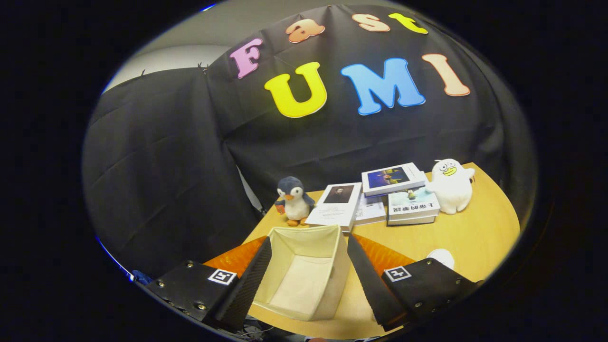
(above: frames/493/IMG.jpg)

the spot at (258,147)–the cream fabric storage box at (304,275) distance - 85.1 cm.
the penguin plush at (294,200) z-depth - 58.7 cm.
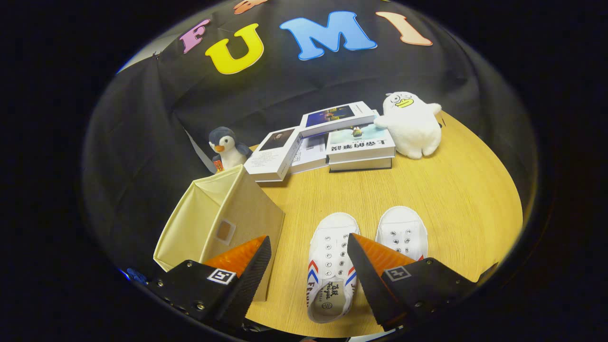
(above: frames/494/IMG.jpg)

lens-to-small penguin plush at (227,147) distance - 46.8 cm.
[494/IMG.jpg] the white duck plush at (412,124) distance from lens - 28.4 cm.
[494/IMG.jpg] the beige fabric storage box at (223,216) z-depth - 18.7 cm.
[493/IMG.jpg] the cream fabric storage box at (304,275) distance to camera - 37.5 cm.
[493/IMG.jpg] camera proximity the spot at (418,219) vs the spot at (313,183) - The spot at (418,219).
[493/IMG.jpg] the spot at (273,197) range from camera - 111.9 cm.
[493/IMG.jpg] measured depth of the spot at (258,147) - 94.7 cm.
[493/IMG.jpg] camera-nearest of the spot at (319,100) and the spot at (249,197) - The spot at (319,100).
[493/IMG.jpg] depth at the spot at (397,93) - 54.9 cm.
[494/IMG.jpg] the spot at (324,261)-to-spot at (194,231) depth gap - 8.7 cm.
